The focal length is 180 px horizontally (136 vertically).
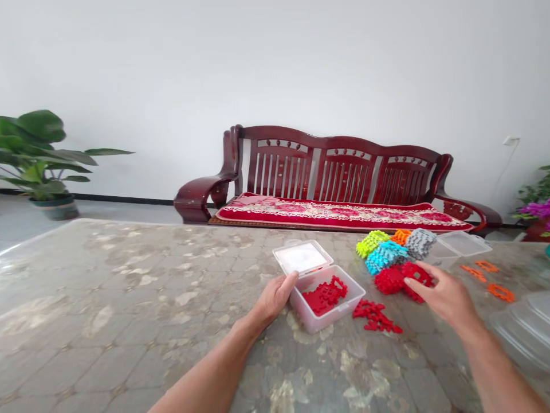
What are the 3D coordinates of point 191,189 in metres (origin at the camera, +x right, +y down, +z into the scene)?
(-0.368, -0.106, 0.970)

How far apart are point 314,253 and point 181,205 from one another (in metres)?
0.747

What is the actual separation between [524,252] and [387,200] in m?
0.882

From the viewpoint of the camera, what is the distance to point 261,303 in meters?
0.346

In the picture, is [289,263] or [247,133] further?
[247,133]

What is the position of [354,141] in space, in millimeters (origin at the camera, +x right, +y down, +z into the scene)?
(586, -647, 1233)

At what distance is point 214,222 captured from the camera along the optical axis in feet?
3.301

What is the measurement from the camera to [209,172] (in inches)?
64.50

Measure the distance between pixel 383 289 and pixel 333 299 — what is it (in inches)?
5.33

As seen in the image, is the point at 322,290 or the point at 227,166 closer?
the point at 322,290

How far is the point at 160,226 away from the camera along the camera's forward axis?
2.356 feet

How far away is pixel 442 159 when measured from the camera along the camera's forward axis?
1.140 m

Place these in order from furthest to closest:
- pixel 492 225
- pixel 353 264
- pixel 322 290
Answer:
pixel 492 225 → pixel 353 264 → pixel 322 290

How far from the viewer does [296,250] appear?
457 mm

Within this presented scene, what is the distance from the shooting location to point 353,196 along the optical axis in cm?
134.9

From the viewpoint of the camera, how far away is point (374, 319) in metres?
0.335

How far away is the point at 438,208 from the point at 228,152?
1.709m

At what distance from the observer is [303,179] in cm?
136.3

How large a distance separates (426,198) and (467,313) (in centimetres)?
152.0

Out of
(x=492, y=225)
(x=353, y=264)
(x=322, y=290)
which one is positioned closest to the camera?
(x=322, y=290)

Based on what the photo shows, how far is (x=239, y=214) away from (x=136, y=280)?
22.65 inches

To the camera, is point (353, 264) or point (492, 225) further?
point (492, 225)

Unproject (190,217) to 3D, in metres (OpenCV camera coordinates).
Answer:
(-0.390, 0.072, 1.020)
